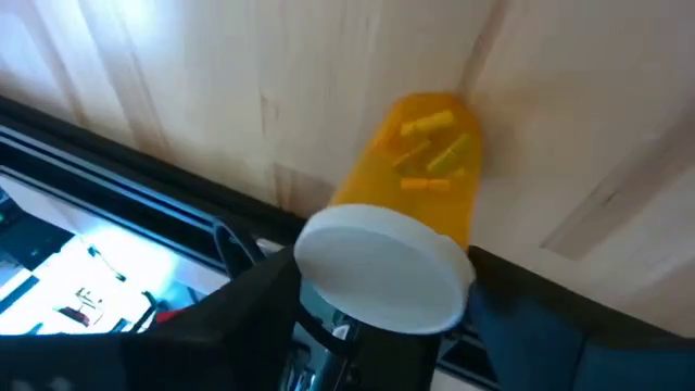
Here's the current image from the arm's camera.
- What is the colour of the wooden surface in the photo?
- Light tan
- Measure the orange bottle at 418,173 to the white cap at 382,269, straight line. Write numbers in words.
- Twenty-nine millimetres.
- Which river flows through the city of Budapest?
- The Danube flows through the city of Budapest.
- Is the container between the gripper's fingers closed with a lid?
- Yes, it is.
- Any idea how far the spot at 326,88 is from the spot at 111,355? Write numbers in words.
- One hundred twenty-three millimetres.
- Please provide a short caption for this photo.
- A gripper at a white-capped orange pill bottle
- Taking the orange bottle at 418,173 as the reference, how far behind it is the spot at 326,88 in depth? Write numbers in words.
- Forty-five millimetres.
